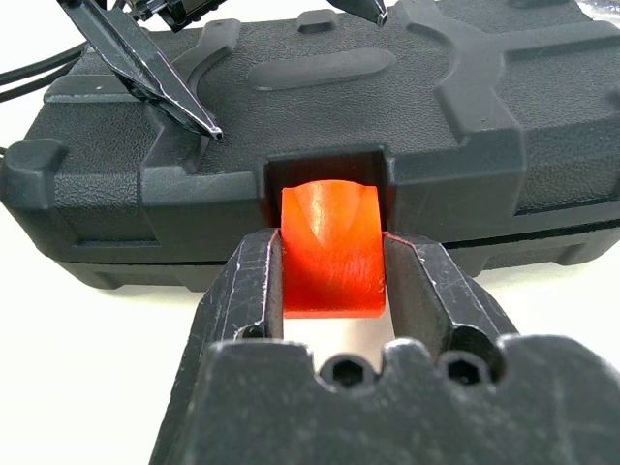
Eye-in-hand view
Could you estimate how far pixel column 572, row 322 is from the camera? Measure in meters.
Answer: Approx. 0.13 meters
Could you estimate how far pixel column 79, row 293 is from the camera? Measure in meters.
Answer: Approx. 0.17 meters
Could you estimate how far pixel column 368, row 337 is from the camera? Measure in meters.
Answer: Approx. 0.14 meters
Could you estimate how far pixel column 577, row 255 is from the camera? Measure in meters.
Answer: Approx. 0.14 meters
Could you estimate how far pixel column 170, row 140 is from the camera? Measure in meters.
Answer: Approx. 0.13 meters
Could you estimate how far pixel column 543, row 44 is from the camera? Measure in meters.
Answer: Approx. 0.14 meters
